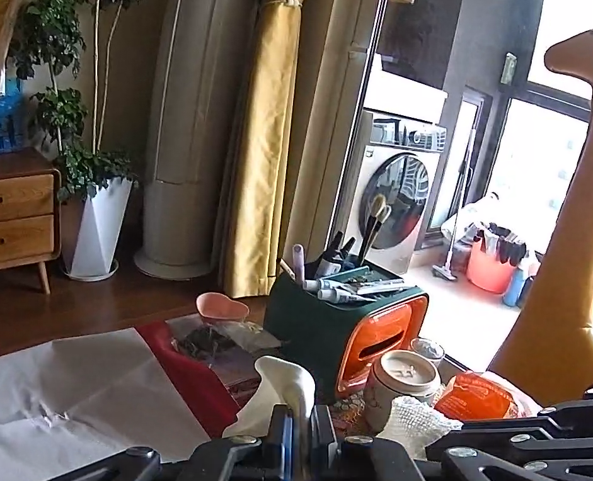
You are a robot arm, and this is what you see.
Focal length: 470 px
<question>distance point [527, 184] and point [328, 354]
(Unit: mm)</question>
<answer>Measured point to point, point [527, 184] and point [328, 354] are 2697 mm apart.</answer>
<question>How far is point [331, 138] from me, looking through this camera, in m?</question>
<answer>Point [331, 138] appears at a camera distance of 1.774 m.</answer>
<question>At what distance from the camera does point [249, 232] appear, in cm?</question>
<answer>The z-distance from the camera to point [249, 232] is 175.4 cm.</answer>
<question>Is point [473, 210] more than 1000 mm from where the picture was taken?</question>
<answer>yes</answer>
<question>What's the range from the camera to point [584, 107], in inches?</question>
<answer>The distance from the camera to point [584, 107] is 93.3 in.</answer>
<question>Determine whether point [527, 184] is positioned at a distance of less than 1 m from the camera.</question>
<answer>no</answer>
